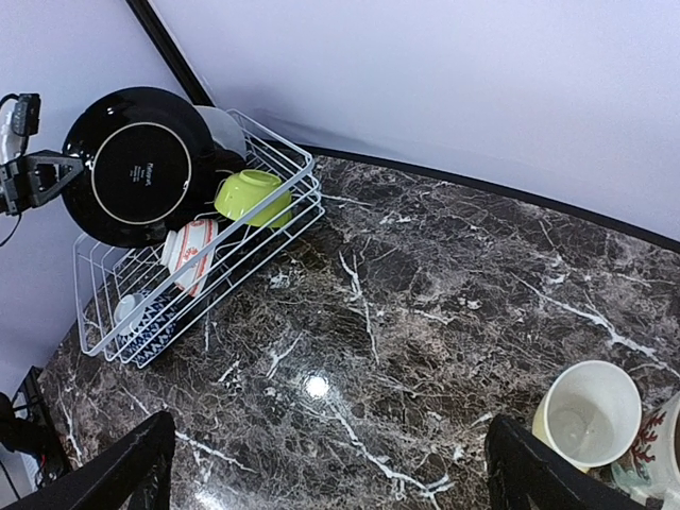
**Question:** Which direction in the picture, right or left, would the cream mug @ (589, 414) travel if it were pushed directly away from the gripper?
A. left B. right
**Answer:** B. right

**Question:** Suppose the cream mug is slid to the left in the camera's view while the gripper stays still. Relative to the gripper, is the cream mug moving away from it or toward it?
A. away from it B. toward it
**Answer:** B. toward it

